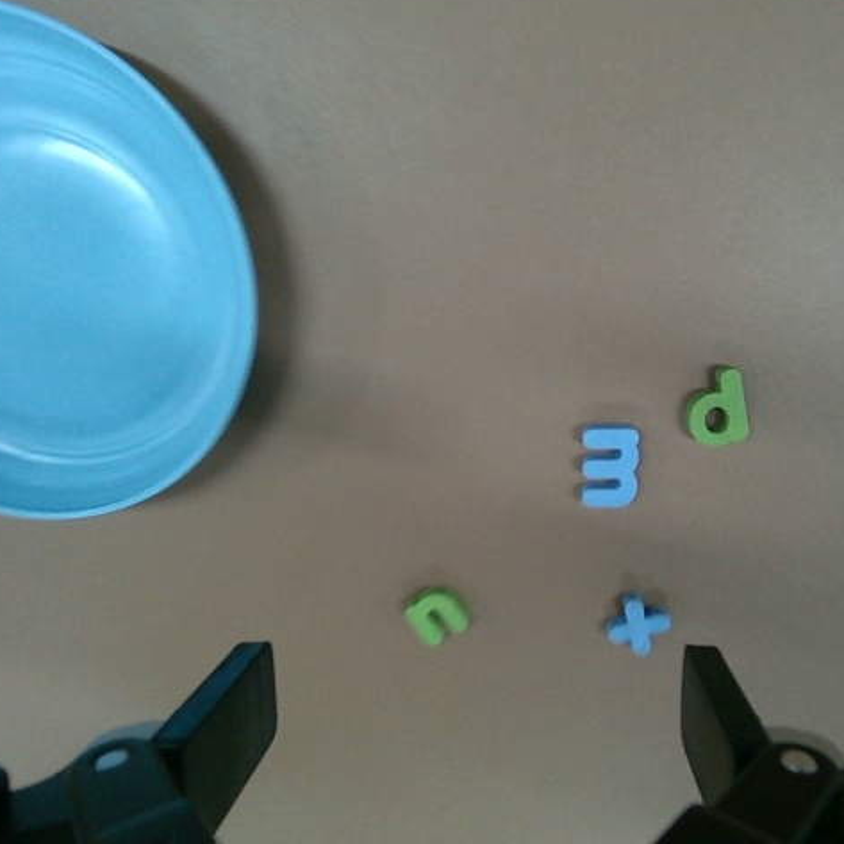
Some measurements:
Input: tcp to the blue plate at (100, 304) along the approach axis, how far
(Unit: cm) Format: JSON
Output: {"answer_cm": 13.4}
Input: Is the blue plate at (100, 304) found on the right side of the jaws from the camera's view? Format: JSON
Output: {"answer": false}
